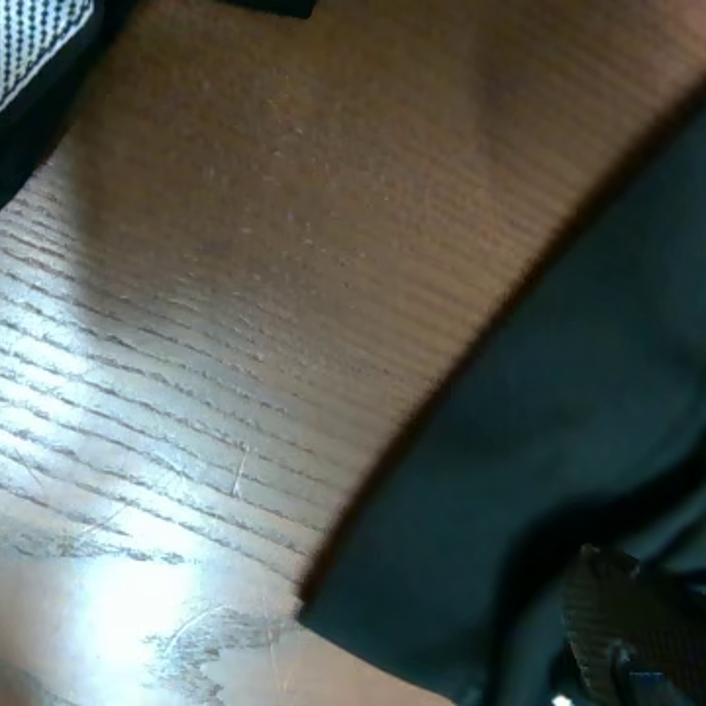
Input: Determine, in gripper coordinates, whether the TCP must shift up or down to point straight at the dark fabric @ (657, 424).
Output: Down.
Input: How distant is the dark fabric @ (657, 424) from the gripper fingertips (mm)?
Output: 140 mm.
